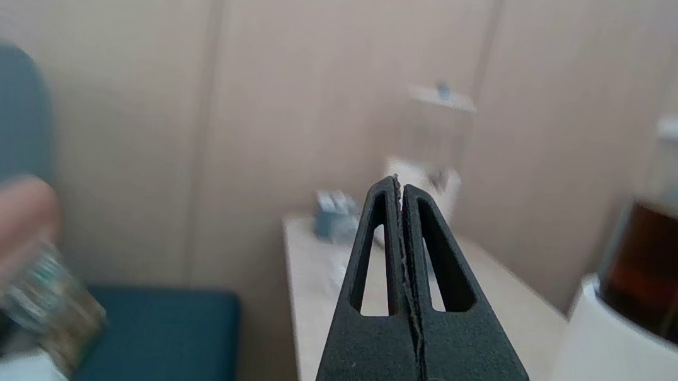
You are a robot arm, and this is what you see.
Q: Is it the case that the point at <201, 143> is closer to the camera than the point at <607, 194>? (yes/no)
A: yes
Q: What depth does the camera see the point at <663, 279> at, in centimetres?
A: 39 cm
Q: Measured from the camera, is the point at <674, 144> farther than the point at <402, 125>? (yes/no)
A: no
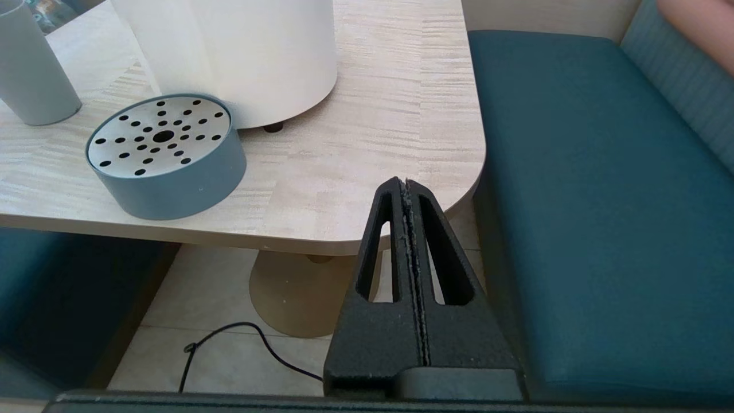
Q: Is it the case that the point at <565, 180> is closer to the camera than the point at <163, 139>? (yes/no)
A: no
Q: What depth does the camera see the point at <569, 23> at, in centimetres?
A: 125 cm
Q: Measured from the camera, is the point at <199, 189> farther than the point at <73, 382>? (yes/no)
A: no
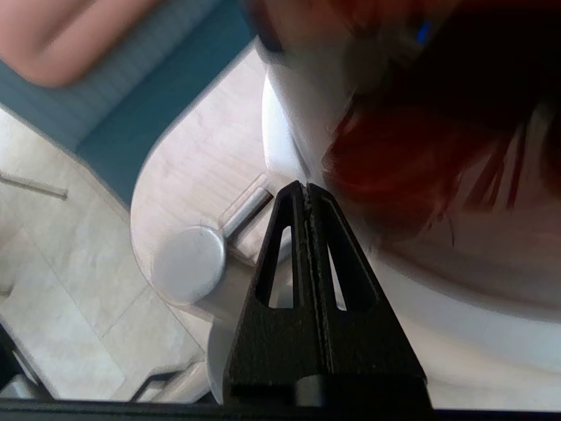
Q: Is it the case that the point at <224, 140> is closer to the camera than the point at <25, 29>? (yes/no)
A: yes
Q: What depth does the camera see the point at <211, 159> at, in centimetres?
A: 46 cm
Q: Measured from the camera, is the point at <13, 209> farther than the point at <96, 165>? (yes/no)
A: yes
